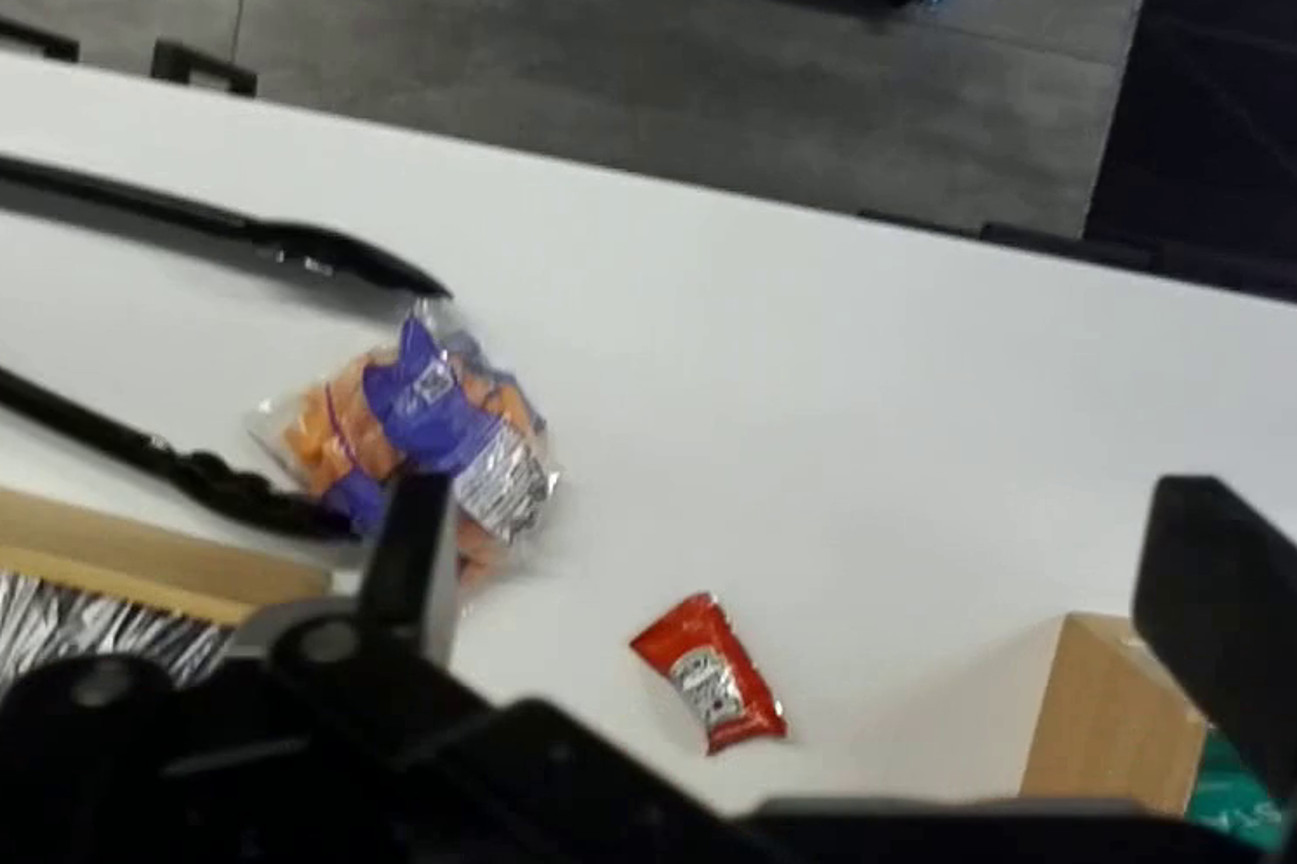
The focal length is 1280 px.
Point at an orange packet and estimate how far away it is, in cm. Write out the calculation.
Position in the image: (710, 673)
Edge pixels: (665, 614), (758, 737)
Size in the image = √((758 − 665)² + (737 − 614)²) = 154 px
Real size ≈ 6.3 cm
Distance = focal length × real size / size in the image = 1280 × 6.3 / 154 = 52.4 cm
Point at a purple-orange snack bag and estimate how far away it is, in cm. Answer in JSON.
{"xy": [425, 423], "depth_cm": 47.6}
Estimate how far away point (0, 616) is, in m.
0.45
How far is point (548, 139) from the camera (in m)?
1.40
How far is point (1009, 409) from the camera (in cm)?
51.8
